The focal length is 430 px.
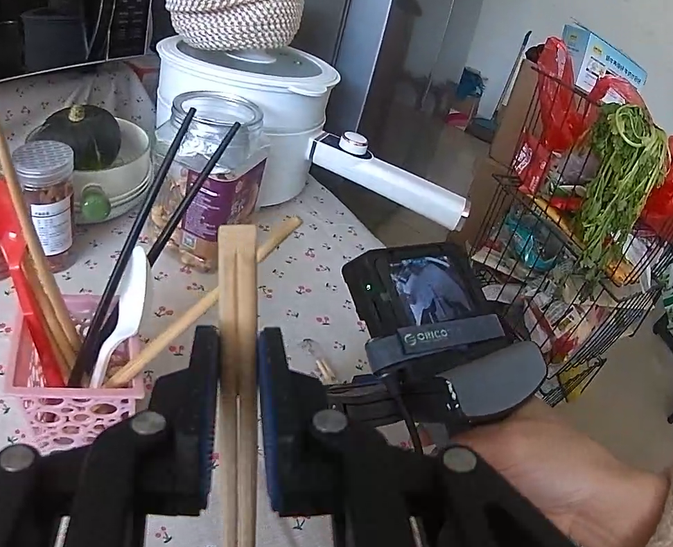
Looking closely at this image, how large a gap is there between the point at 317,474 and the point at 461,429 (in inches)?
5.06

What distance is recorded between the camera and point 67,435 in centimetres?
20.9

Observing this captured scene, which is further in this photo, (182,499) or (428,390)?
(428,390)

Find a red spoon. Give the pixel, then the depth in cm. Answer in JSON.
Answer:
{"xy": [16, 249], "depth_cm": 18.8}

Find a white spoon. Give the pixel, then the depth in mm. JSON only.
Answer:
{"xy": [131, 311], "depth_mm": 212}

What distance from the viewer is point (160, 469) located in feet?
0.224

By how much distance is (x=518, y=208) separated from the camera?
2.100 feet

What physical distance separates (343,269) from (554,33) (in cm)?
281.7

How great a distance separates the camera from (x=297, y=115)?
0.457 m

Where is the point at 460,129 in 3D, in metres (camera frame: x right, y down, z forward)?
(0.810, -0.865, 2.494)

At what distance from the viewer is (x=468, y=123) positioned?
8.149ft

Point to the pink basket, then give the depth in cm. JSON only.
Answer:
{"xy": [79, 394], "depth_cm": 18.2}

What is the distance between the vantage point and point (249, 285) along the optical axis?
0.130m

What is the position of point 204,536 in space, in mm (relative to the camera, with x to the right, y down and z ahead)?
(-75, 176, 233)

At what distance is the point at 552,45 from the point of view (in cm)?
50.8

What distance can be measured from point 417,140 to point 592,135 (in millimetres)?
682

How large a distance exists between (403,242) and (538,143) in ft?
2.083

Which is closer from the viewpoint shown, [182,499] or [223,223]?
[182,499]

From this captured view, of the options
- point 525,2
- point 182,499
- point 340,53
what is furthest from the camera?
point 525,2

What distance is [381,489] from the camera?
6.5 centimetres
